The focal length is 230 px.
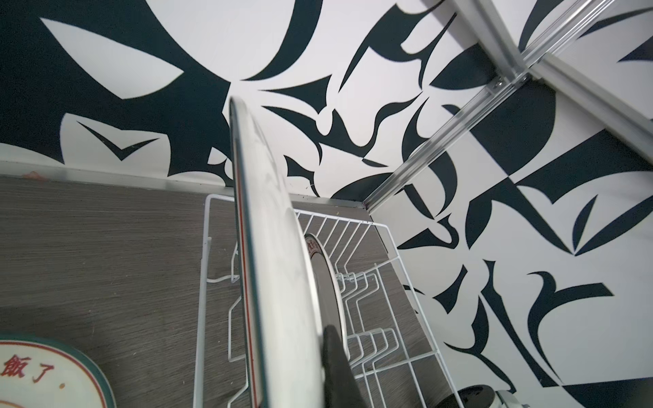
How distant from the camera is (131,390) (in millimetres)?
233

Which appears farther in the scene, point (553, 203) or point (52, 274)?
point (553, 203)

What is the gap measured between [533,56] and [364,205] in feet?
1.512

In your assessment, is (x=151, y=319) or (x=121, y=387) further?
(x=151, y=319)

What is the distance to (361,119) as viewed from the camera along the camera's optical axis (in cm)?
44.5

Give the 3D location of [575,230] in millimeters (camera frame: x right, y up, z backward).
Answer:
(455, -39, -397)

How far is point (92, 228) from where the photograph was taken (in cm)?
29.1

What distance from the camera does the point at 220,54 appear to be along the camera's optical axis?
287 mm

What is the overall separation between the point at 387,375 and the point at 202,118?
50.2cm

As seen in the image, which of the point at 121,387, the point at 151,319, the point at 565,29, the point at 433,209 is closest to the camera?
the point at 121,387

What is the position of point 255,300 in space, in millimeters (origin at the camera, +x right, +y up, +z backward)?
(-16, -24, -62)

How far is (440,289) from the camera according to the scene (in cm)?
56.5

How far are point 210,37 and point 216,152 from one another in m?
0.165

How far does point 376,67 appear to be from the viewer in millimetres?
367

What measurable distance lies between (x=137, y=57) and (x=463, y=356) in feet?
2.516

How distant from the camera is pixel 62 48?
9.39 inches

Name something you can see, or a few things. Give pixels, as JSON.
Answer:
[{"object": "small plate", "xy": [279, 289]}]

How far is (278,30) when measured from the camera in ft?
0.940
